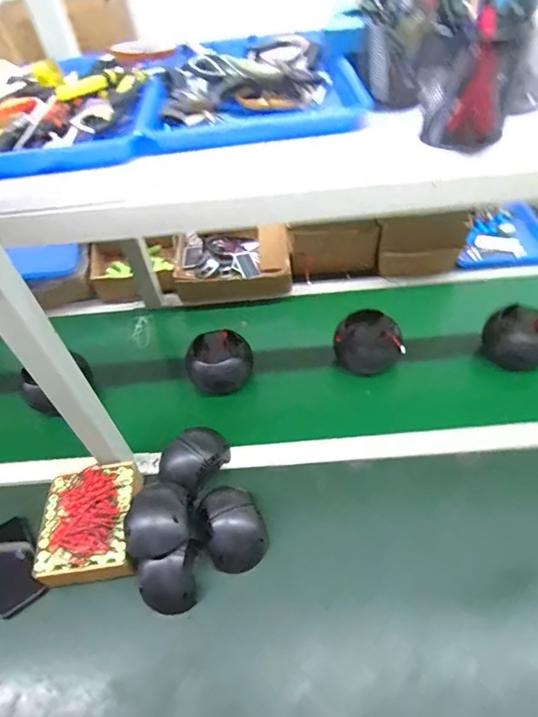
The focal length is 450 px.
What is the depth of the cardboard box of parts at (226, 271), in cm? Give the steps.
Opposite edges: (172, 274), (290, 261)
Real span ≈ 30.0 cm
Span in the image = √((290 − 172)² + (274 − 261)²) = 119 px
Distance from the camera = focal length × real span / span in the image = 450 × 30.0 / 119 = 113.4 cm
